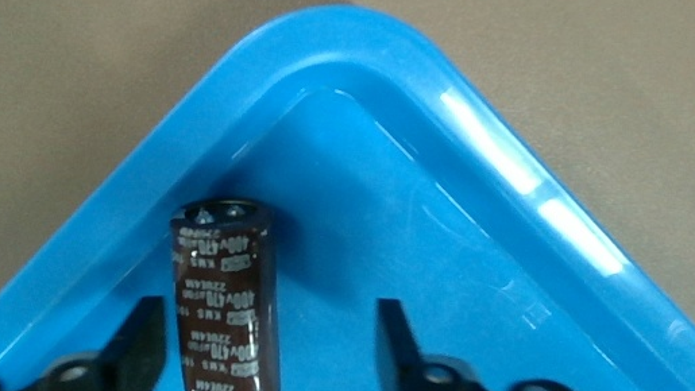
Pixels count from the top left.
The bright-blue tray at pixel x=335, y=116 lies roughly 0.073 metres from the fingertips.
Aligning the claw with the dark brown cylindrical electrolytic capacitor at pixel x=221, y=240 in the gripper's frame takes 0.010 metres left and 0.039 metres up.
